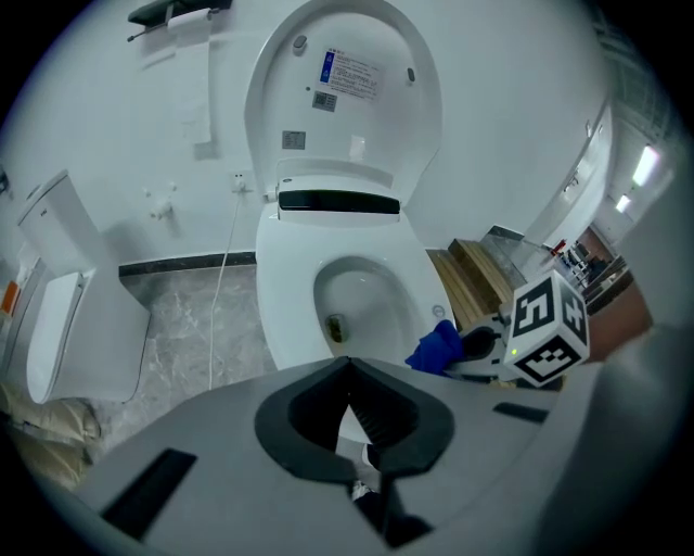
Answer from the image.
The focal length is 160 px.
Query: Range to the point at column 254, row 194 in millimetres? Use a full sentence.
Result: Looking through the camera, the point at column 254, row 194 is about 540 millimetres away.
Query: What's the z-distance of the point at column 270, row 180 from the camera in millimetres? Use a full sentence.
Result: Relative to the camera, the point at column 270, row 180 sits at a depth of 319 millimetres.
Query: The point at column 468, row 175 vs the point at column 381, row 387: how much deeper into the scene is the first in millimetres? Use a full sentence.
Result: In this image, the point at column 468, row 175 is behind the point at column 381, row 387 by roughly 569 millimetres.
